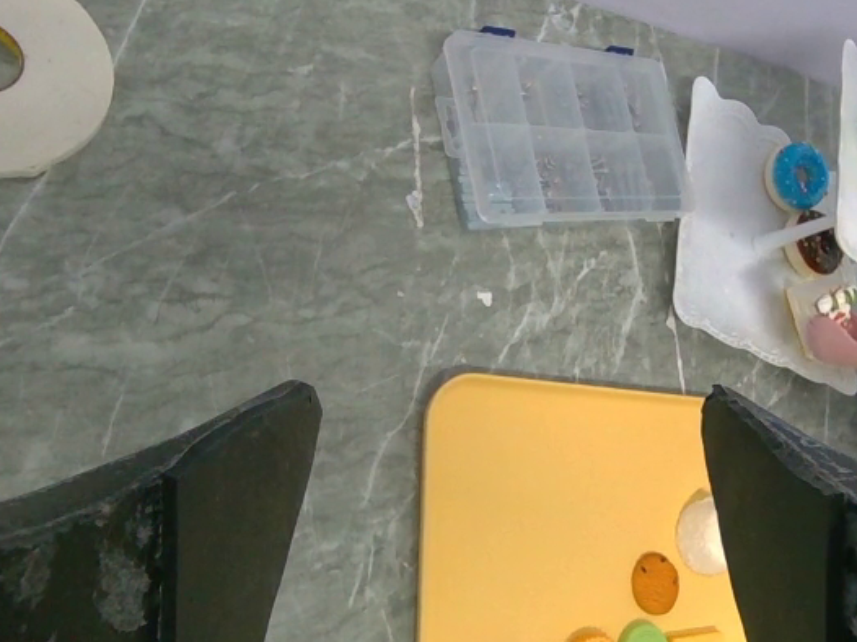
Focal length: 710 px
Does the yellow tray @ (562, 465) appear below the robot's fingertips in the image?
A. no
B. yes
B.
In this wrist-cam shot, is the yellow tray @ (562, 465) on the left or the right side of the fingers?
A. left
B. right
B.
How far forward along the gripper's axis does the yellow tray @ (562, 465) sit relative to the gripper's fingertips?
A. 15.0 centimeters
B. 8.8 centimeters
A.
